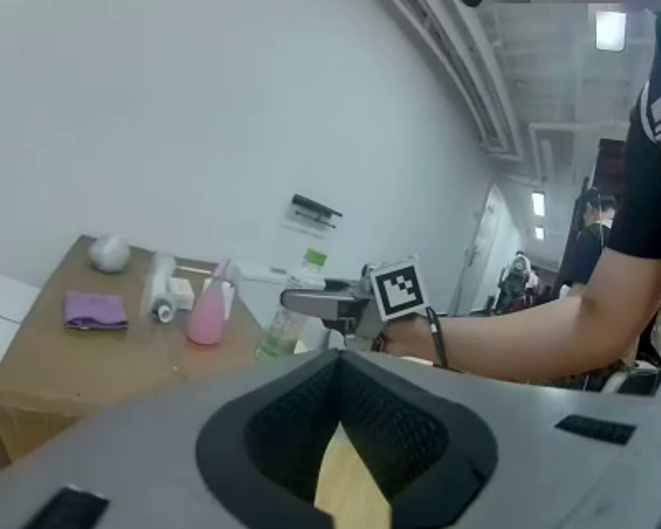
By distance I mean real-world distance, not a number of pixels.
**Question:** How long would a straight line from pixel <537, 161> to pixel <380, 154> be? Tell me briefly.
**Answer:** The Euclidean distance from pixel <537, 161> to pixel <380, 154> measures 2370 mm.

**Question:** What is the direct line distance between pixel <205, 347> and pixel <326, 104>? Tell me briefly.
**Answer:** The Euclidean distance from pixel <205, 347> to pixel <326, 104> measures 1197 mm.

**Question:** Work out how far pixel <314, 73> is from pixel <516, 209>. Answer in a sentence.
**Answer:** The real-world distance between pixel <314, 73> and pixel <516, 209> is approximately 4820 mm.

**Question:** What's the distance from my viewpoint to pixel <326, 104>? Tell me briefly.
**Answer:** Along the camera's viewing axis, pixel <326, 104> is 1120 mm out.

**Question:** Could you check if pixel <537, 161> is closer to the camera than 1000 mm? True or false?
**Answer:** False

**Question:** Checking: how far is pixel <380, 154> from my camera right now? Tell me briefly.
**Answer:** The range from the camera to pixel <380, 154> is 1485 mm.

**Question:** I'm trying to figure out if pixel <205, 347> or pixel <516, 209> is closer to the camera. Which? Answer in a sentence.
**Answer:** Of pixel <205, 347> and pixel <516, 209>, the one in front from the camera's view is pixel <205, 347>.

